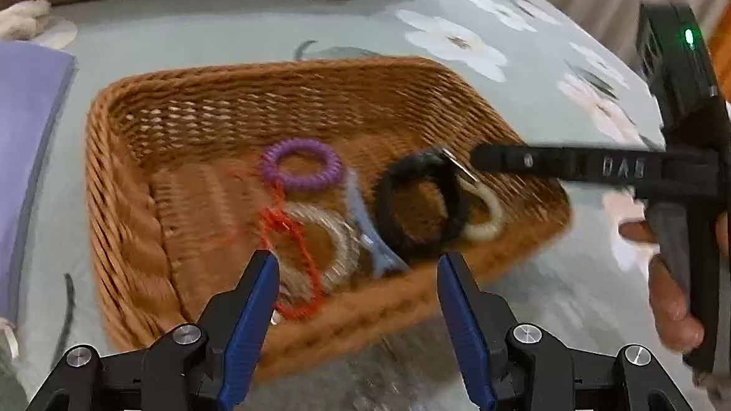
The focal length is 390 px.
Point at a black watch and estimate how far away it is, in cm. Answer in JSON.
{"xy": [436, 164], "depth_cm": 24.5}
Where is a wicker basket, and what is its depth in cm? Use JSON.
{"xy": [176, 190], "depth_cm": 22.5}
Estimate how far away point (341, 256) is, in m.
0.21
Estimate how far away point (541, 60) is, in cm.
69.1
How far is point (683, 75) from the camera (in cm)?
13.9
